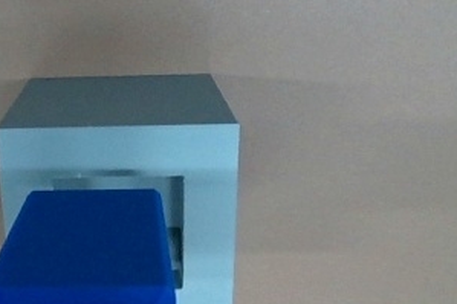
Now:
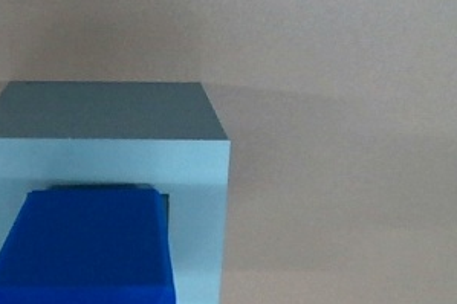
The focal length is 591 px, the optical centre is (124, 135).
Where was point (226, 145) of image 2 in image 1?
[236, 130]
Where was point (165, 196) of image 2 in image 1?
[179, 179]
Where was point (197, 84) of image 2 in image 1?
[207, 75]
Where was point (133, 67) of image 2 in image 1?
[146, 62]
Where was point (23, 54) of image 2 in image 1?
[41, 52]
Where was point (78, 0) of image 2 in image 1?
[92, 0]
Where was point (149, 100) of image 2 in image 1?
[161, 91]
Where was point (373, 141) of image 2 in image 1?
[377, 125]
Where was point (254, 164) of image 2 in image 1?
[263, 150]
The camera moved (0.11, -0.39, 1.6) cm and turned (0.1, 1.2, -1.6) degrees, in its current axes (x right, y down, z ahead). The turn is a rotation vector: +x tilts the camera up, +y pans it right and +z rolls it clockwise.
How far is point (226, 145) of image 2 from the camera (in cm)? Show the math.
Match in image 1: (236, 130)
Lens distortion: small
Without the rotation = (236, 130) rotated by (-0.1, -1.2, 1.6) degrees = (223, 134)
Disparity in y = 134 - 145 = -11 px
Pixels from centre = 134 - 135 = -1 px
Depth = (focal length · move down - pixels from centre · move ahead) / disparity = (591 · (-0.39) - (-1) · 1.6) / (-11) = (-230.49 - (-1.6)) / (-11) = -228.89 / (-11) = 20.8 cm
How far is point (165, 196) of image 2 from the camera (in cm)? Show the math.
Match in image 1: (179, 179)
Lens distortion: small
Without the rotation = (179, 179) rotated by (-0.1, -1.2, 1.6) degrees = (165, 181)
Disparity in y = 181 - 196 = -15 px
Pixels from centre = 181 - 135 = 46 px
Depth = (focal length · move down - pixels from centre · move ahead) / disparity = (591 · (-0.39) - 46 · 1.6) / (-15) = (-230.49 - 73.6) / (-15) = -304.09 / (-15) = 20.3 cm
